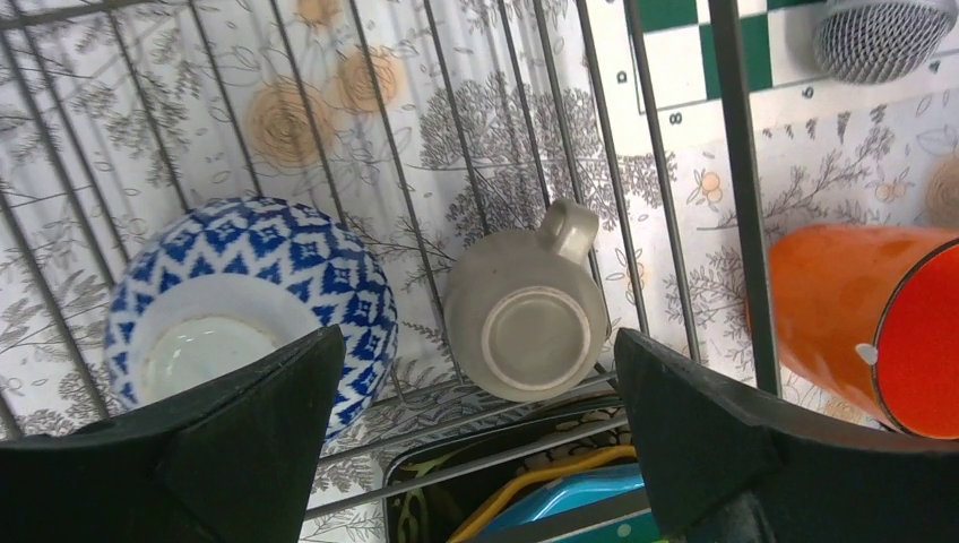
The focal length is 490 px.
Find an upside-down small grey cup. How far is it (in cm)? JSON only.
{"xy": [524, 322], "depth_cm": 17.4}
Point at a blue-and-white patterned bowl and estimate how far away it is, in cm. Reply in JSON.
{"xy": [243, 294], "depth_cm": 16.5}
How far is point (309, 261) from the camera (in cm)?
17.9
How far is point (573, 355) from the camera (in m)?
0.178
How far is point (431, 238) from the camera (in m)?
0.243
